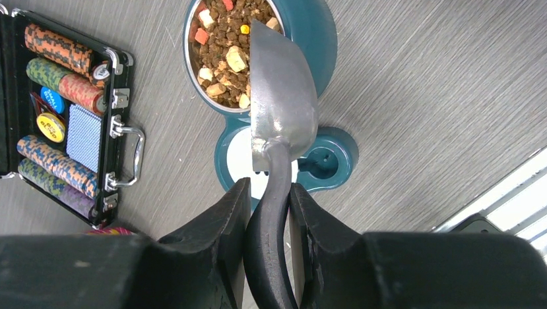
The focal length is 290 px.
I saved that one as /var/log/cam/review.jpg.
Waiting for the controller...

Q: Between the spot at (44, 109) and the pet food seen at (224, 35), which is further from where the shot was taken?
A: spot at (44, 109)
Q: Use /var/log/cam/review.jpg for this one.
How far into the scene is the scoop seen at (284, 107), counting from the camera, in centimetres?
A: 14.9
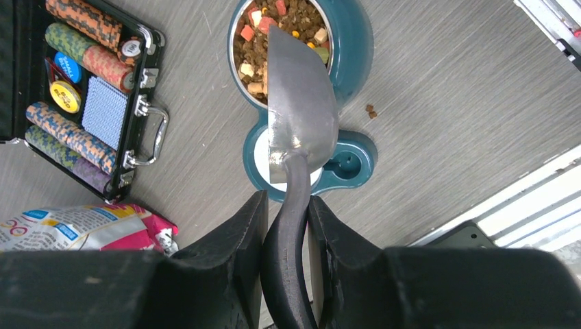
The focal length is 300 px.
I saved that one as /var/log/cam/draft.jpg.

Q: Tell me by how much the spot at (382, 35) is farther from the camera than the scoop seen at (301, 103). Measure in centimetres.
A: 17.0
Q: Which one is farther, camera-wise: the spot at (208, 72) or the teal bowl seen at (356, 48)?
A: spot at (208, 72)
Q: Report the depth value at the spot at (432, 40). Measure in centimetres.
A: 30.7
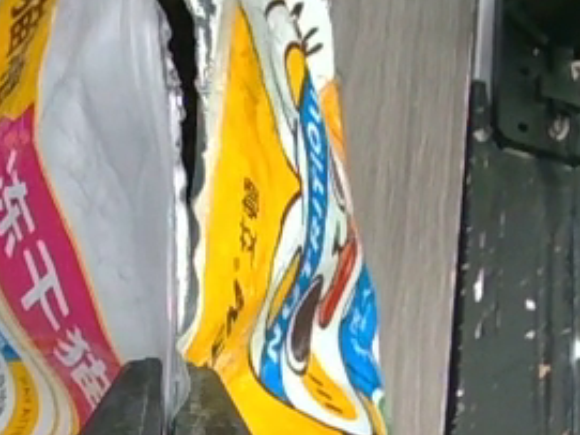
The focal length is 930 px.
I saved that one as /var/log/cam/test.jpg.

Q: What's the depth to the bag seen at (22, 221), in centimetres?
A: 16.3
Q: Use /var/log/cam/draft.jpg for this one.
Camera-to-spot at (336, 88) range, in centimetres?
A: 28.6
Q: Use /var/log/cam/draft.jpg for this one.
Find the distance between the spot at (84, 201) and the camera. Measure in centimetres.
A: 57.6
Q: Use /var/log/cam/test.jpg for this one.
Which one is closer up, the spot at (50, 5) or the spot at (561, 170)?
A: spot at (50, 5)
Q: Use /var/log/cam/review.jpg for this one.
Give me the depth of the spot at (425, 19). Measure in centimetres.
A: 26.0
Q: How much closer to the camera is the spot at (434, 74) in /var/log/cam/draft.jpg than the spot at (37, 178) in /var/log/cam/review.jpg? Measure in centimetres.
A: 17.0
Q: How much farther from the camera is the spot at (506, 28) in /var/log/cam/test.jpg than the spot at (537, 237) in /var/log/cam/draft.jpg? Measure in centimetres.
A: 23.5
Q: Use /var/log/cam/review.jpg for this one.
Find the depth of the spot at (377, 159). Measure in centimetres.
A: 30.9
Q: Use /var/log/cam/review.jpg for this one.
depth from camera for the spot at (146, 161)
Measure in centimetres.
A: 44.2
